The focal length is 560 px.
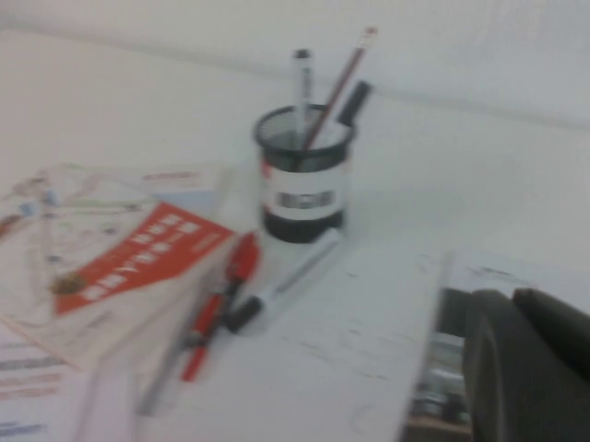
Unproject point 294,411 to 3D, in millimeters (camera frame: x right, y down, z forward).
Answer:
(5, 123, 374)

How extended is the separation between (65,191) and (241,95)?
29.9 centimetres

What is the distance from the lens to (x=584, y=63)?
0.614 m

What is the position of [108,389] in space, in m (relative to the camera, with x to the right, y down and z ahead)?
(-0.124, 0.112, 0.388)

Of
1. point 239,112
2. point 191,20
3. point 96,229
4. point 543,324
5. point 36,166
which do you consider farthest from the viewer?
point 191,20

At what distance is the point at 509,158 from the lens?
62.5 centimetres

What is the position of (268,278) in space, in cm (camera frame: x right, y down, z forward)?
(-1.6, 4.4, 47.6)

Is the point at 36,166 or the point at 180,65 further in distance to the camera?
the point at 180,65

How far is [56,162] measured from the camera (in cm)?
64.6

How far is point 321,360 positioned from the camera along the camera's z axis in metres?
0.407

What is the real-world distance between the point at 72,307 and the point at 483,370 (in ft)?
1.338

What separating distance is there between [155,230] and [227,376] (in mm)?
187

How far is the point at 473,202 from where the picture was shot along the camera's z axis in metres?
0.563

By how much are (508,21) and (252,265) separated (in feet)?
1.336

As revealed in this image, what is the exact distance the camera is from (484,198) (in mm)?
566

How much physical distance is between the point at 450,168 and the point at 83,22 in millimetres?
689

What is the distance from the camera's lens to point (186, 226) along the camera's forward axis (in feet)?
1.754

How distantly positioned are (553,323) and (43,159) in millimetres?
656

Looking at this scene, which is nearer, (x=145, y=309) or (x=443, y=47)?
(x=145, y=309)

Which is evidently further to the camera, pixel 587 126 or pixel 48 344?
pixel 587 126

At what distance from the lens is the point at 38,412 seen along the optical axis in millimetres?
374

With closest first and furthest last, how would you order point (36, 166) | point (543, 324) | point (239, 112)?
point (543, 324), point (36, 166), point (239, 112)

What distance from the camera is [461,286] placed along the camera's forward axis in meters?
0.466
